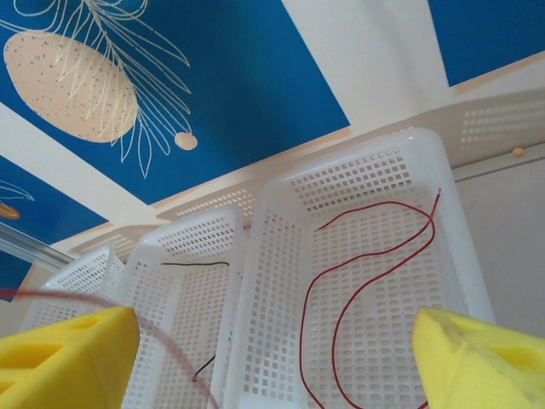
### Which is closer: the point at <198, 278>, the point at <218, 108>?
point at <218, 108>

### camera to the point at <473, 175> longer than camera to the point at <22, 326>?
No

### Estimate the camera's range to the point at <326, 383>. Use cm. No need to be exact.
40

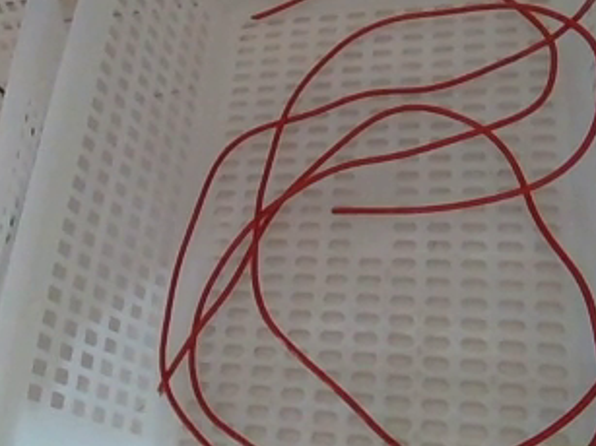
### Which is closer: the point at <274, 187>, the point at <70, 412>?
point at <70, 412>

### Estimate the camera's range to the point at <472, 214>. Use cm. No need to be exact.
38

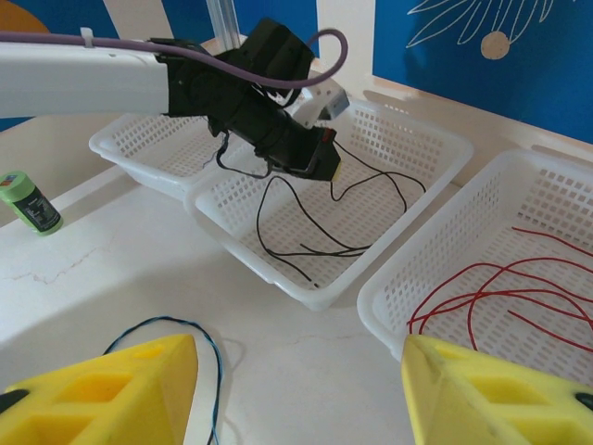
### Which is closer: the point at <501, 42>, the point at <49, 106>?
point at <49, 106>

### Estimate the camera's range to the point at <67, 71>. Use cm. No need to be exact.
29

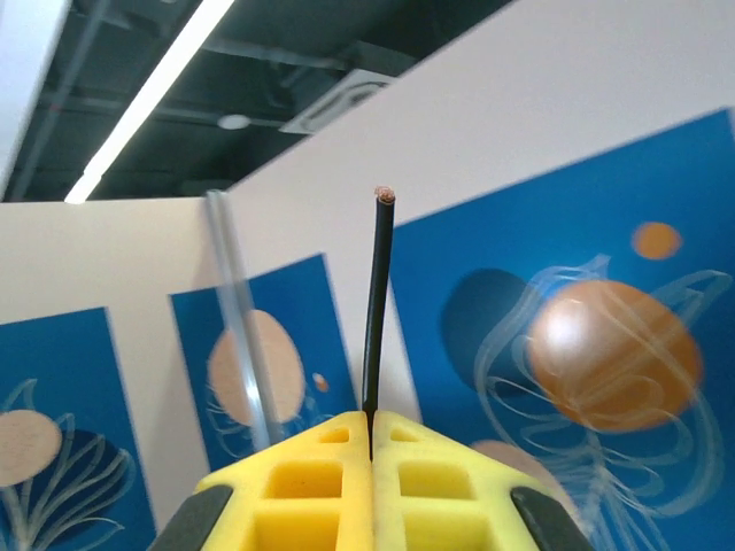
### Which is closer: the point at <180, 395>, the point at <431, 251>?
point at <431, 251>

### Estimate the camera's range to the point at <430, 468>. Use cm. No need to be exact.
7

